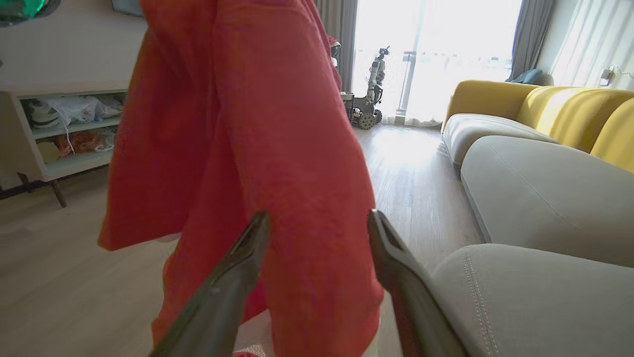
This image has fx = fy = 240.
checking depth order, the spot at <87, 103> or the spot at <458, 122> nearer the camera? The spot at <87, 103>.
Distance of the spot at <539, 61> from the lens? (in cm) Around 278 cm.
Which is farther from the spot the photo was taken from, the spot at <517, 34> or the spot at <547, 165>? The spot at <517, 34>.
Can you tell me which is farther away, the spot at <521, 77> or the spot at <558, 257>? The spot at <521, 77>.
